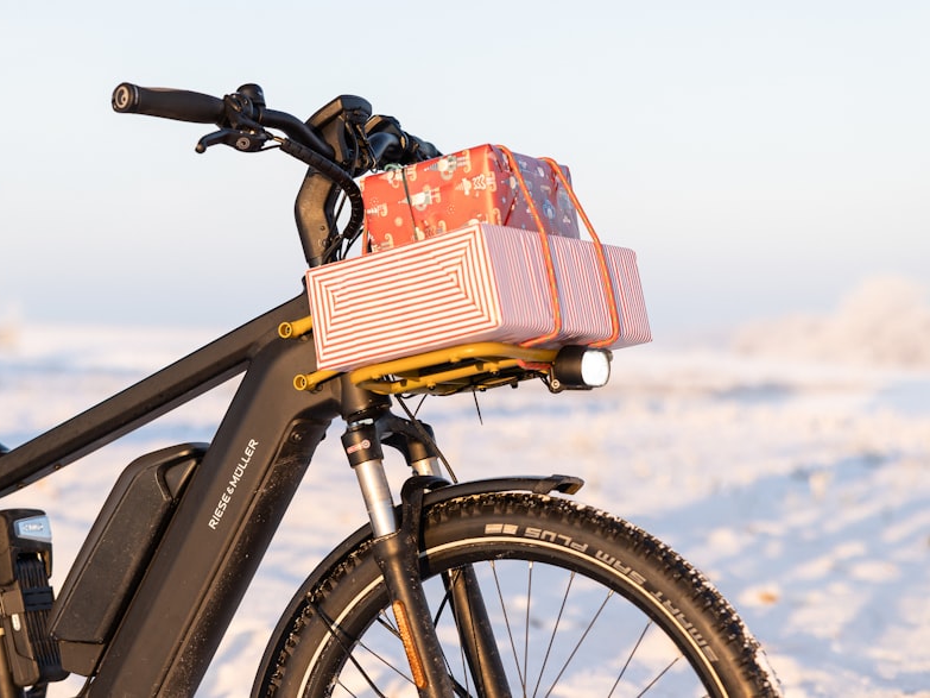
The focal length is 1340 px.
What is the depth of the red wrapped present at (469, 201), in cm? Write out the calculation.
Endpoints: (364, 205), (567, 191)
Actual size ~ 33.9 cm
Apparent size = sqrt((567 - 364)**2 + (205 - 191)**2) = 203 px
Distance = focal length * actual size / apparent size = 1340 * 33.9 / 203 = 223.8 cm
